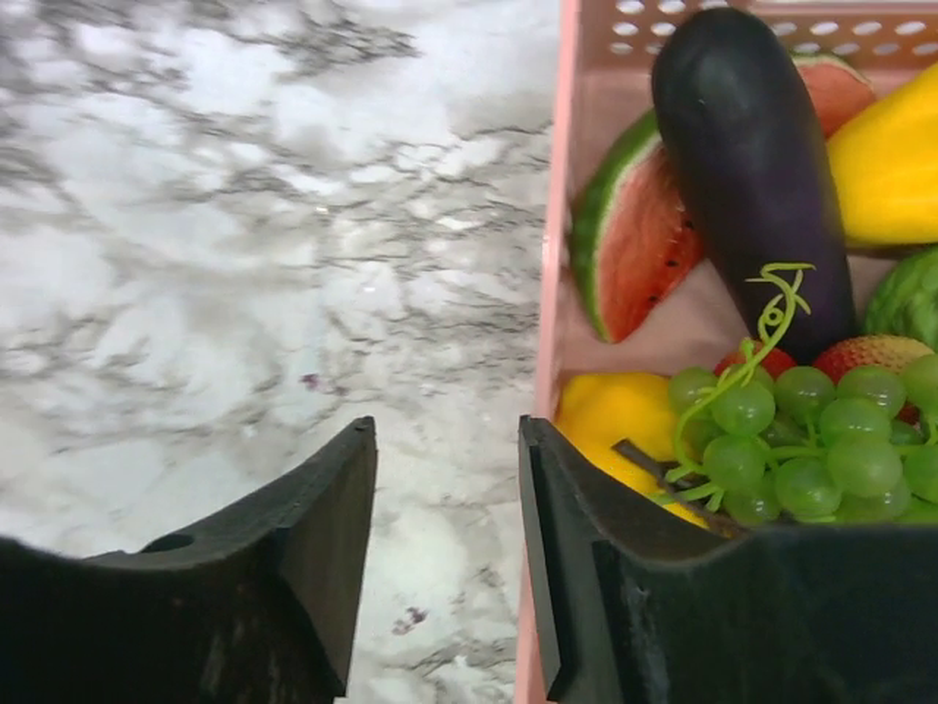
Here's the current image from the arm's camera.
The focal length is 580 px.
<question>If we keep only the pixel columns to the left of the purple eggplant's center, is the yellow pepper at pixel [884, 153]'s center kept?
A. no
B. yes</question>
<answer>A. no</answer>
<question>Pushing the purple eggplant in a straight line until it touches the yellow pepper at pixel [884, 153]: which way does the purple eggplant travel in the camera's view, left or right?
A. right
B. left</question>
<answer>A. right</answer>
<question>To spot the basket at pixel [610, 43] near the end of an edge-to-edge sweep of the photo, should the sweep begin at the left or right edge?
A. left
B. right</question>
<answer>A. left</answer>
